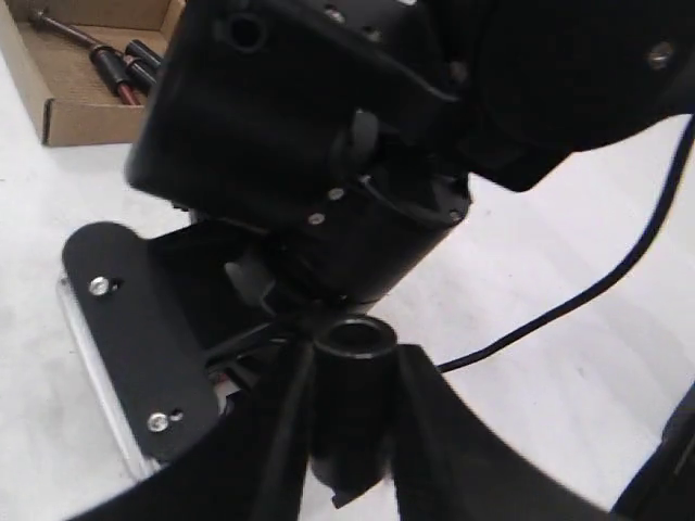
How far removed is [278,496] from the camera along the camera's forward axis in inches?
2.69

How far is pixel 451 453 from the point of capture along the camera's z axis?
0.074 meters

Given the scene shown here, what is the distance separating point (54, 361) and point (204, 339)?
0.162 meters

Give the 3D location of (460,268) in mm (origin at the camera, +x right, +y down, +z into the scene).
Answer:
(101, 28, 481)

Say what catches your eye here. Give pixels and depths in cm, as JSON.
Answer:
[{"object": "cardboard box", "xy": [76, 109], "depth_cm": 34.9}, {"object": "black sleeve", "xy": [353, 342], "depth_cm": 11.3}]

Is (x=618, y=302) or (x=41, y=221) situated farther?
(x=618, y=302)

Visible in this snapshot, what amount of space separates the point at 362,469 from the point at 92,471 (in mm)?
196

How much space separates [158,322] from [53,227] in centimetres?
21.5

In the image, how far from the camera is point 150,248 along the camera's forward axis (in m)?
0.163

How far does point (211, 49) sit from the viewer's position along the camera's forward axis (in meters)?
0.121

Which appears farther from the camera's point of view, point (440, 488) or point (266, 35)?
point (266, 35)

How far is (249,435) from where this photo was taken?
78 millimetres

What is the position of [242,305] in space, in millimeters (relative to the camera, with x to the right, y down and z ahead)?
(-34, 22, 175)

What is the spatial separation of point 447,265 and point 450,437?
40.4 cm

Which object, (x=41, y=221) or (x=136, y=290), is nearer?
(x=136, y=290)

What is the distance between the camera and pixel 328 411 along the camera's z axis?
0.352ft

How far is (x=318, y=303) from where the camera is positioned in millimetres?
178

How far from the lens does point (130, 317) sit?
15.1 cm
